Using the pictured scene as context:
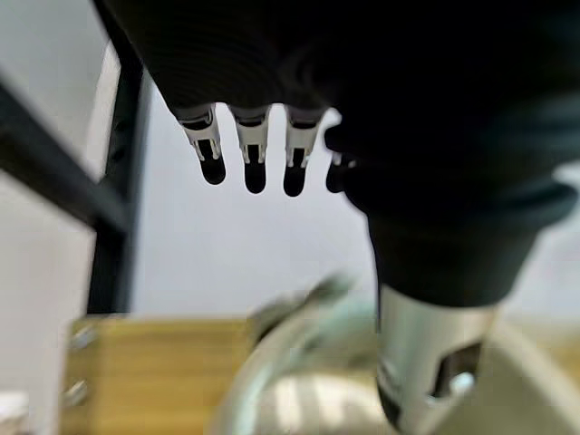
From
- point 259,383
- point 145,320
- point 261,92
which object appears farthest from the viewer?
point 145,320

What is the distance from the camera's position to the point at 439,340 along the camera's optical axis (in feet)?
0.22

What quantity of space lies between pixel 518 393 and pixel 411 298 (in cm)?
15.7

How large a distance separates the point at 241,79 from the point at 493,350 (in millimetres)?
201

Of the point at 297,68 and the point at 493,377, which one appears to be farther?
the point at 493,377

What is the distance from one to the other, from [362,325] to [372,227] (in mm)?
127

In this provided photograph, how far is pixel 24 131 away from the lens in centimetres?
19.8

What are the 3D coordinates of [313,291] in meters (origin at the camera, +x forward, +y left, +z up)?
(0.203, -0.012, -0.040)

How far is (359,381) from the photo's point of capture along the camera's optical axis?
15.3 cm

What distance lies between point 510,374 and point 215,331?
0.574 ft

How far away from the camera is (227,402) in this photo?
0.475 feet

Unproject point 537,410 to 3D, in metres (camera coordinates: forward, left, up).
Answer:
(0.156, -0.135, -0.097)

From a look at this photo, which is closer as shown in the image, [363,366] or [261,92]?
[261,92]

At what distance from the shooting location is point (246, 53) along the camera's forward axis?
0.203 ft

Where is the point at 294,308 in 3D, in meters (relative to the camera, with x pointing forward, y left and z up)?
(0.176, 0.001, -0.045)

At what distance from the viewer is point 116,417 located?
0.14m

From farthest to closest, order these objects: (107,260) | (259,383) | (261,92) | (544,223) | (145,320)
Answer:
(107,260)
(145,320)
(259,383)
(261,92)
(544,223)

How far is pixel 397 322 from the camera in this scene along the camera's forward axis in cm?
7.1

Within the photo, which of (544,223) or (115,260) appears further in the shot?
(115,260)

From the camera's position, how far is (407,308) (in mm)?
67

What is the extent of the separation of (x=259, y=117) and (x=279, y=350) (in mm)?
120

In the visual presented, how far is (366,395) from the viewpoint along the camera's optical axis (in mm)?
146

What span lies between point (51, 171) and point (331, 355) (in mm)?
241
